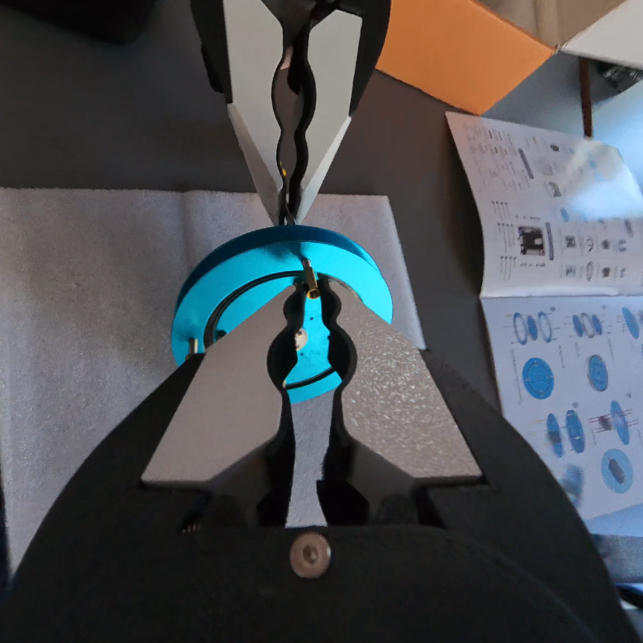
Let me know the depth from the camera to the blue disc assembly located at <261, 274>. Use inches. Approximately 6.2 inches.
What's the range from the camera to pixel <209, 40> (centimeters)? 14.6 centimeters from the camera.
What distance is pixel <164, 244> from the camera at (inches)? It's 9.0 inches away.
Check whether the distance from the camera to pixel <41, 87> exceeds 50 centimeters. no
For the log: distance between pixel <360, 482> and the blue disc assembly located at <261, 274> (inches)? My estimate is 4.3 inches.
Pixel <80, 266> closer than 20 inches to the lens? yes
